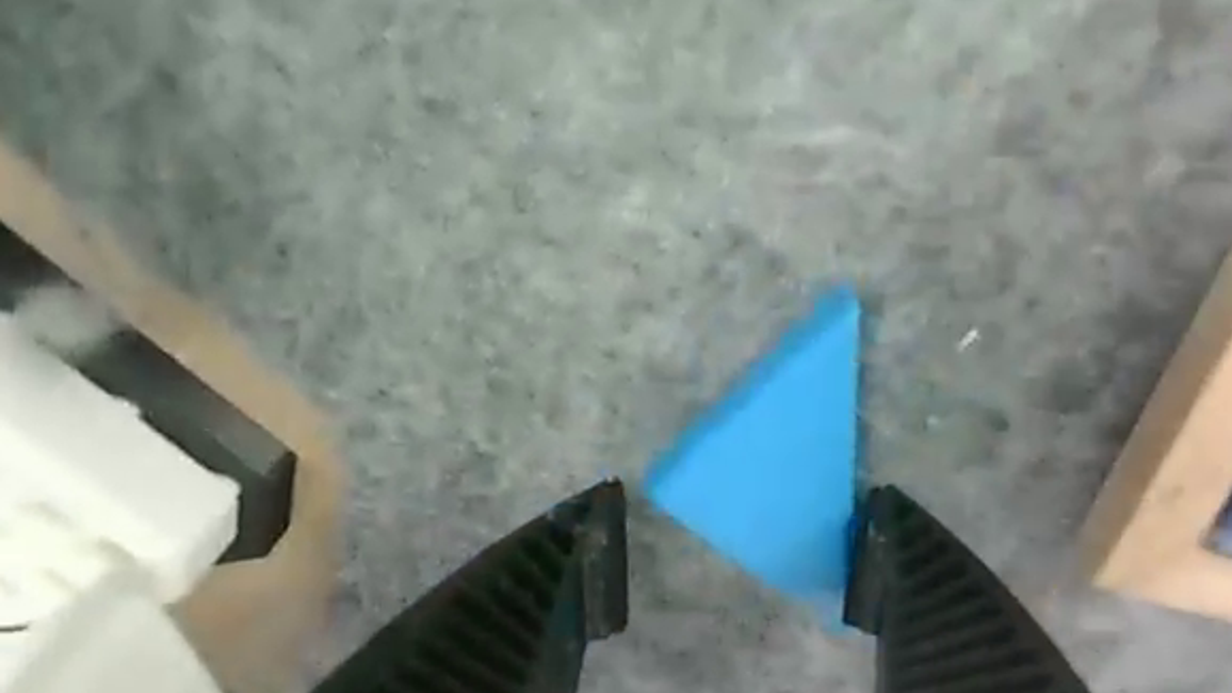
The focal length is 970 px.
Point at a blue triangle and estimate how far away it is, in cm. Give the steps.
Position in the image: (759, 474)
Edges: (684, 436), (858, 450)
Size in pixels = sqrt((858 - 684)^2 + (450 - 436)^2) = 175 px
Actual size: about 2.2 cm
Depth = focal length * actual size / size in pixels = 970 * 2.2 / 175 = 12.2 cm
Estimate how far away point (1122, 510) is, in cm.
12.1
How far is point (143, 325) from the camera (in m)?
0.118
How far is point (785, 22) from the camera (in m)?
0.101
